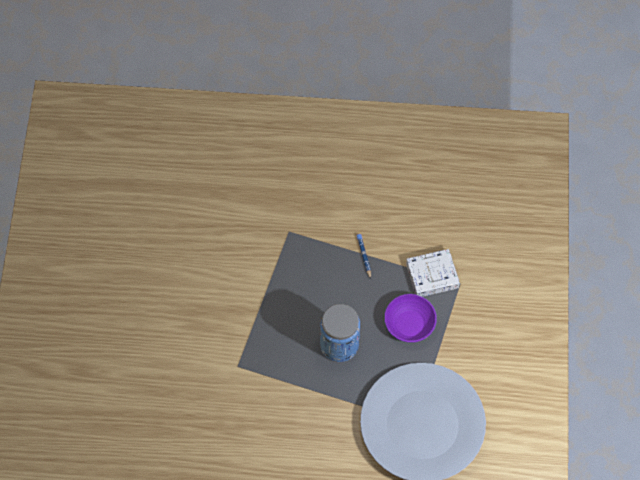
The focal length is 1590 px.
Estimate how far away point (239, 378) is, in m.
3.228
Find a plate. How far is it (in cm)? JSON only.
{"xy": [423, 422], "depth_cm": 318.3}
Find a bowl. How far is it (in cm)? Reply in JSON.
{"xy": [410, 318], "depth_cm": 328.0}
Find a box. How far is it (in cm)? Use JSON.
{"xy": [432, 273], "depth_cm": 329.9}
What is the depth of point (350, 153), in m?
3.452
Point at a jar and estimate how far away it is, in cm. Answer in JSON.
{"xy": [339, 332], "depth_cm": 312.9}
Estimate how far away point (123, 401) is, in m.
3.206
